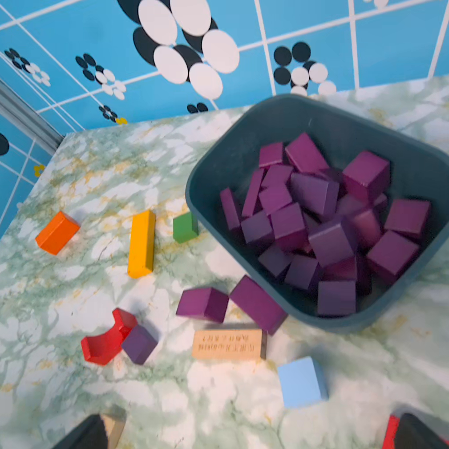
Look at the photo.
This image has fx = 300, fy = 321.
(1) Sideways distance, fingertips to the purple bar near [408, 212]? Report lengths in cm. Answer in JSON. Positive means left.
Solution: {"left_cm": -13.7}
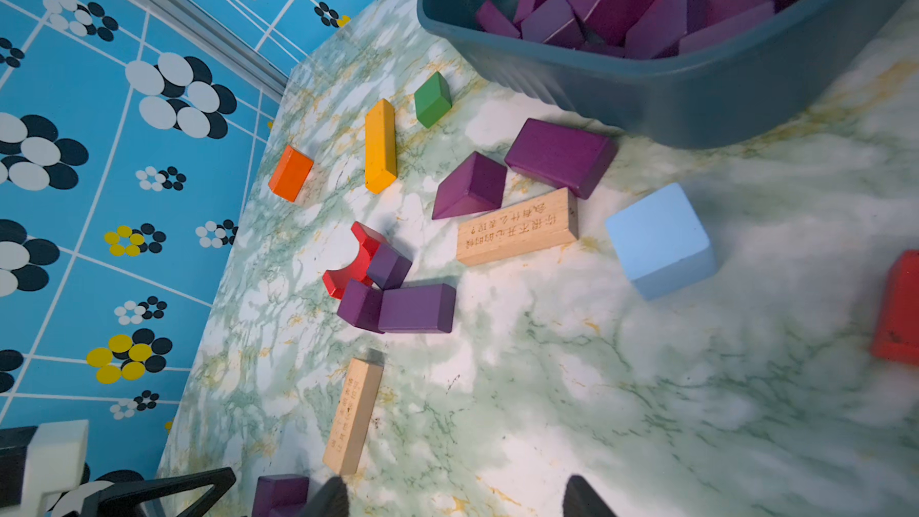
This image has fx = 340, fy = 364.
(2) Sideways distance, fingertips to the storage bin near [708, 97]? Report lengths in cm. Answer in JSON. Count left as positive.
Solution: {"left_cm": -9.0}
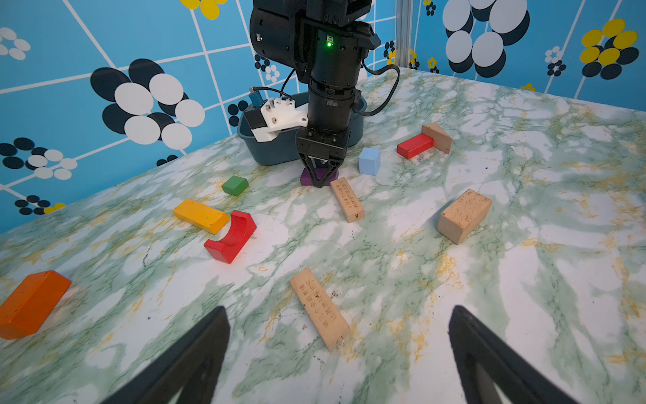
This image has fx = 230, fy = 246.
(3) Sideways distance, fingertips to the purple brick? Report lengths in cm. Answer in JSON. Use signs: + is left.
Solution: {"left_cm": 4.5}
